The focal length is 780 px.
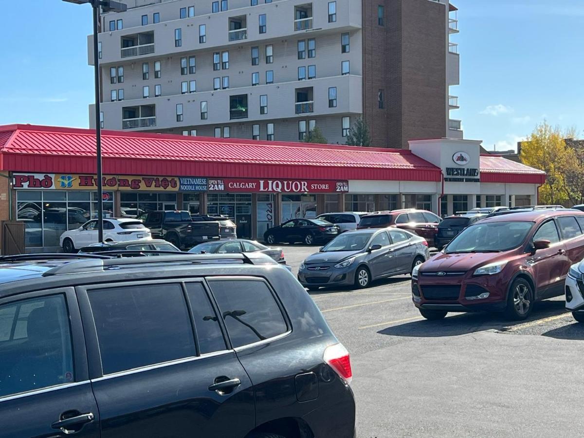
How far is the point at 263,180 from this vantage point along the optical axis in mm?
46594

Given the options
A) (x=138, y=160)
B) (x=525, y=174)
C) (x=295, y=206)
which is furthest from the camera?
(x=525, y=174)

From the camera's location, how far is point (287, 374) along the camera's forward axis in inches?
181

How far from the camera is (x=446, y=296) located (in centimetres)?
1293

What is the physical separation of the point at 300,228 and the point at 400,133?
34.6 m

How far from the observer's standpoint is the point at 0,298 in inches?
143

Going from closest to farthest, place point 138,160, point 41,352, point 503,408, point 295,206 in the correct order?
1. point 41,352
2. point 503,408
3. point 138,160
4. point 295,206

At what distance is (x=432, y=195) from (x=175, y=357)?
183ft

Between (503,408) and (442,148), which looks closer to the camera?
(503,408)

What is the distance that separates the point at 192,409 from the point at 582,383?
5785 mm

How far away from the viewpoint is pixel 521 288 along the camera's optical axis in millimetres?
12922

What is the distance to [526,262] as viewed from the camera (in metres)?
13.1

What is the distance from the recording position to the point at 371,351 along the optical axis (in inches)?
428

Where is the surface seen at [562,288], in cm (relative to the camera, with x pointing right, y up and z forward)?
(480, -123, 1377)

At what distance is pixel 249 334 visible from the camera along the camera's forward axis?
4.62m

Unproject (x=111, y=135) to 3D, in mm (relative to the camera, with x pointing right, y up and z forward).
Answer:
(-10000, 4656, 43062)

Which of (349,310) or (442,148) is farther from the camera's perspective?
(442,148)

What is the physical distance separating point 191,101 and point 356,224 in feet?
136

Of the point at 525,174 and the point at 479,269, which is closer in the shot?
the point at 479,269

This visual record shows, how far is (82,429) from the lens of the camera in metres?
3.61

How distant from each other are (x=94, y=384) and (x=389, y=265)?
17.3 m

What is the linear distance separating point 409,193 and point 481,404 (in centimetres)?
4942

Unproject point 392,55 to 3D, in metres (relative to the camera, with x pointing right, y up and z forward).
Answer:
(9.55, 15.49, 73.44)
